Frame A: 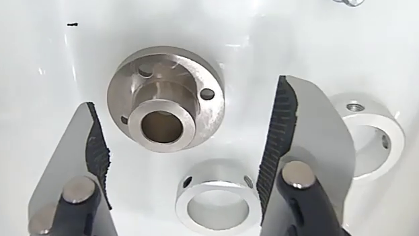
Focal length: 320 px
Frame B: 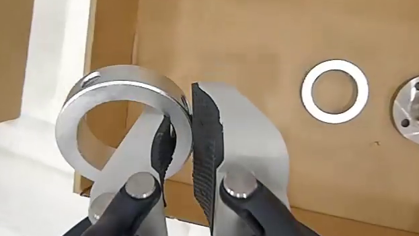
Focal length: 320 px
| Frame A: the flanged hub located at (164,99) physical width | 54mm |
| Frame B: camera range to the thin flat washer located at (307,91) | 261mm |
